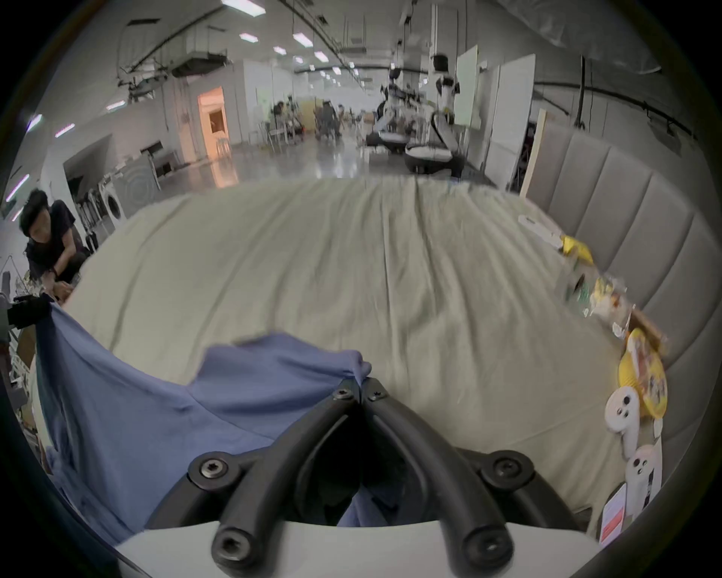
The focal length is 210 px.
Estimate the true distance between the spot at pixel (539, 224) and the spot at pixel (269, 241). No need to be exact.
~734 mm
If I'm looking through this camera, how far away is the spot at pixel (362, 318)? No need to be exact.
~268 mm
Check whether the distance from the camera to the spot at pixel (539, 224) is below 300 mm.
no
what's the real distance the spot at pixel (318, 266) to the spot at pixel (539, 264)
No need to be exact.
~447 mm
